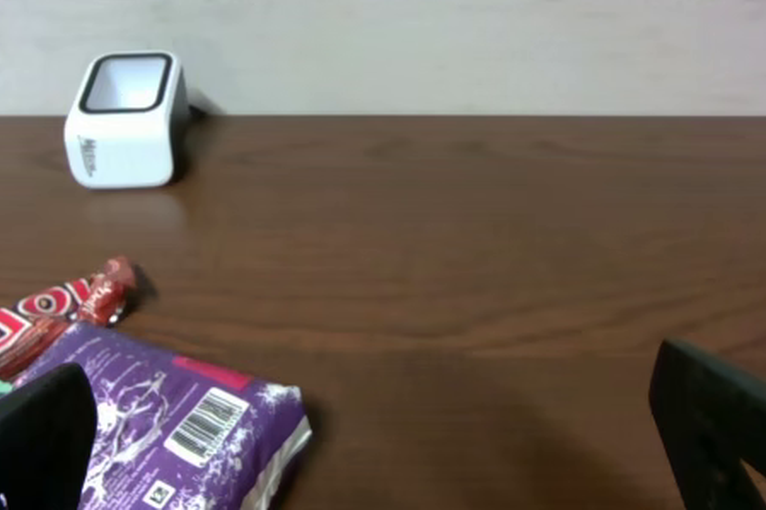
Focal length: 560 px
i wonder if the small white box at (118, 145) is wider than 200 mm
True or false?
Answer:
False.
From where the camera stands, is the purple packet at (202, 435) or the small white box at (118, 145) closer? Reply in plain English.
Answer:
Should be the purple packet.
